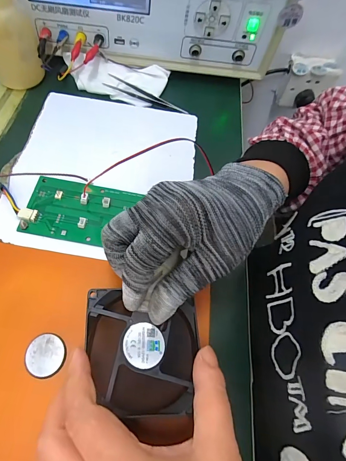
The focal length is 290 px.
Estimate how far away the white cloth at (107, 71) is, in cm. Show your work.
Endpoints: (72, 71), (163, 90)
Real size ≈ 12.8 cm
Size in the image = √((163 - 72)² + (90 - 71)²) = 93 px
Distance = focal length × real size / size in the image = 290 × 12.8 / 93 = 39.9 cm
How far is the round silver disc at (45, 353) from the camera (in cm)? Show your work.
Endpoints: (45, 333), (45, 379)
Real size ≈ 3.4 cm
Size in the image = 379 - 333 = 46 px
Distance = focal length × real size / size in the image = 290 × 3.4 / 46 = 21.4 cm
